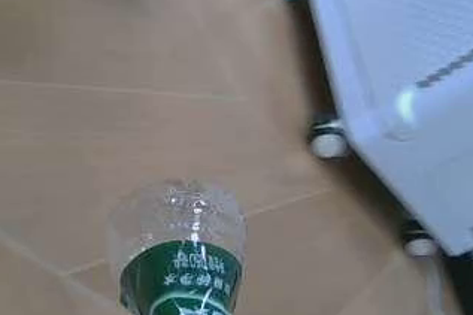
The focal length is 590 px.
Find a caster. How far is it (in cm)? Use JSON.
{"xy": [418, 239], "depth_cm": 96.2}
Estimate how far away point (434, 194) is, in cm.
85.7
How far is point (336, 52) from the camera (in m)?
0.919
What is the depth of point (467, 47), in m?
0.725
